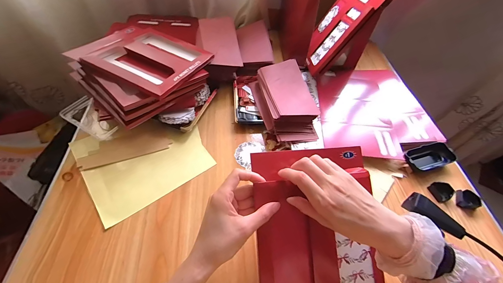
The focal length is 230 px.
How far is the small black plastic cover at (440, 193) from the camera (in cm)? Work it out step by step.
Edge pixels: (433, 182), (448, 200)
Real size ≈ 4.9 cm
Size in the image = √((448 - 433)² + (200 - 182)²) = 23 px
Distance from the camera = focal length · real size / size in the image = 230 · 4.9 / 23 = 49.0 cm
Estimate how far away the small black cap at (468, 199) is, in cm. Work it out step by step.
Edge pixels: (455, 200), (481, 200)
Real size ≈ 5.2 cm
Size in the image = 481 - 455 = 26 px
Distance from the camera = focal length · real size / size in the image = 230 · 5.2 / 26 = 46.0 cm
